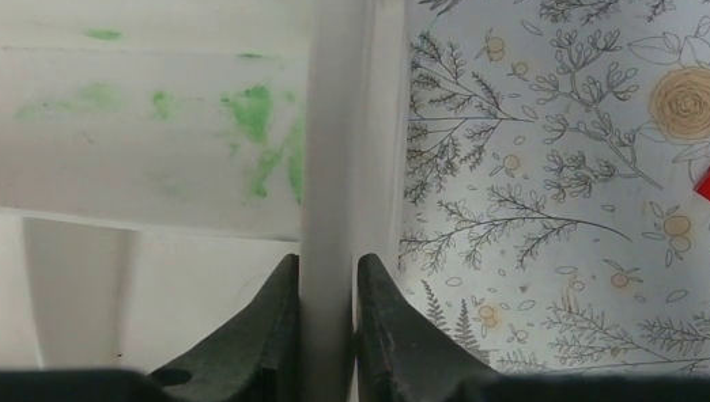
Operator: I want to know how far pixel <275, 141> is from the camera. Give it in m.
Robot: about 0.194 m
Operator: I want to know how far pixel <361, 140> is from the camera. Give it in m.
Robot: about 0.126 m
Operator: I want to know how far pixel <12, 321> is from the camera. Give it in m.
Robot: about 0.215 m
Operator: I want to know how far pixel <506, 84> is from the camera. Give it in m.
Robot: about 0.347 m
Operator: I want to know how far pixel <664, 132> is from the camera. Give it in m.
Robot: about 0.321 m
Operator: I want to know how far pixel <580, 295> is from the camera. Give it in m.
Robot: about 0.347 m
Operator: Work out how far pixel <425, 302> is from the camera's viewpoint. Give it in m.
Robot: about 0.381 m
